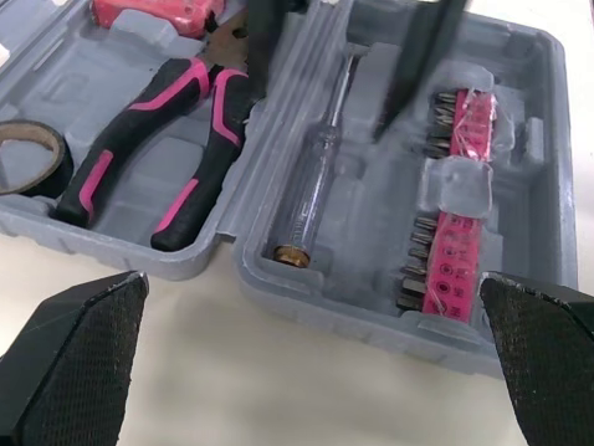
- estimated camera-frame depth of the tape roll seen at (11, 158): 7.6 in
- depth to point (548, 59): 10.3 in
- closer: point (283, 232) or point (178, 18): point (283, 232)
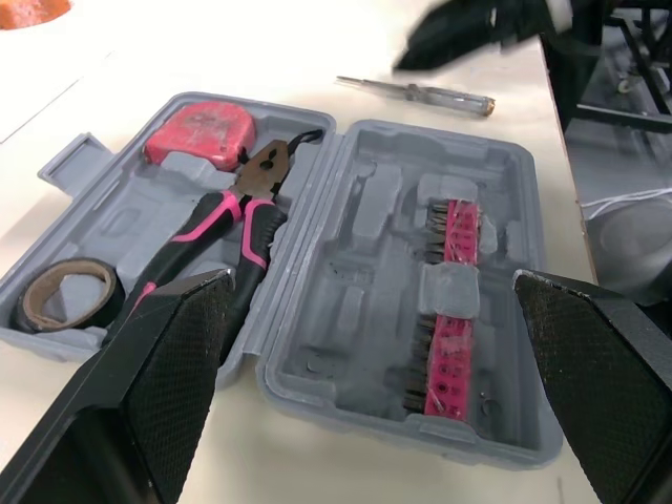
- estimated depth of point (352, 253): 8.6 in
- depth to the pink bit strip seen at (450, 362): 6.9 in
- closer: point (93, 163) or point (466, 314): point (466, 314)
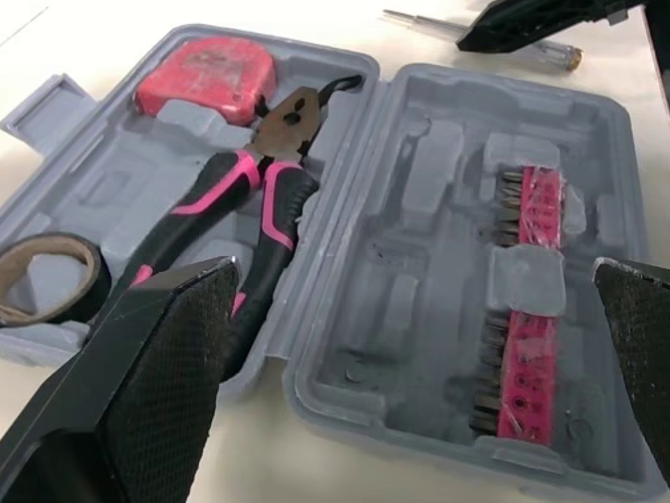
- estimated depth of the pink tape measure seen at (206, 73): 10.4 in
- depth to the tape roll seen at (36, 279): 7.9 in
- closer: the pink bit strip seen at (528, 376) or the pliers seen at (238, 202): the pink bit strip
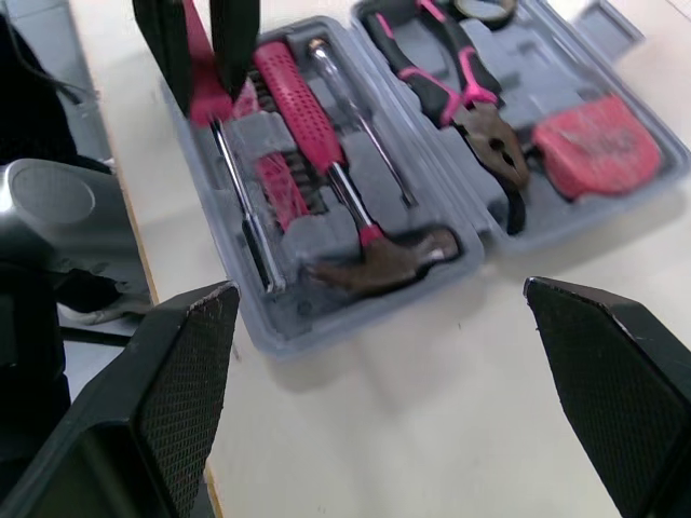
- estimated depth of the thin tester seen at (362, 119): 9.8 in
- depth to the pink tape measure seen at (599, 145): 8.7 in
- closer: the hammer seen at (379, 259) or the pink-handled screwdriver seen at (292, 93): the hammer
